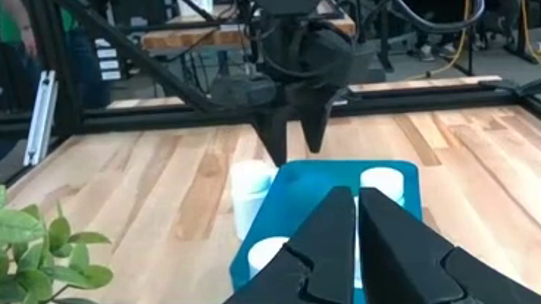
How far is pixel (274, 52) from me, looking through this camera, in mm?
448 millimeters
between pixel (341, 41) and pixel (521, 165) which is further from camera
pixel (521, 165)
For this image, determine the depth of pixel (441, 132). In mm, please.
667 millimeters
